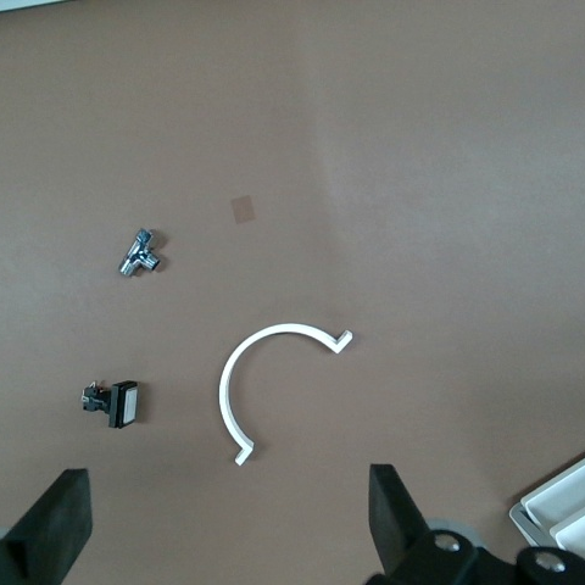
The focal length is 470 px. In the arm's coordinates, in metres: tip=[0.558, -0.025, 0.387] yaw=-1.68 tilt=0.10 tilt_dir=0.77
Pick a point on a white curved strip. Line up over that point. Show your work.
White curved strip: pixel (287, 328)
Where the gripper would land: (279, 342)
Offset right in the image ≈ 0.008 m
Offset up in the image ≈ 0.017 m
Image right, in the arm's axes = (cos(yaw), sin(yaw)) = (cos(-1.68), sin(-1.68)) = (-0.109, -0.994)
Image up, in the arm's axes = (-sin(yaw), cos(yaw)) = (0.994, -0.109)
Move = offset right * image right + offset up * image up = 0.008 * (-0.109, -0.994) + 0.017 * (0.994, -0.109) = (0.016, -0.010) m
New position = tip + move = (0.558, -0.025) + (0.016, -0.010) = (0.574, -0.035) m
Distance to move = sqrt(0.016^2 + (-0.010)^2) = 0.019 m
Lined up before moving (within 0.02 m)? 0.019 < 0.02, so yes
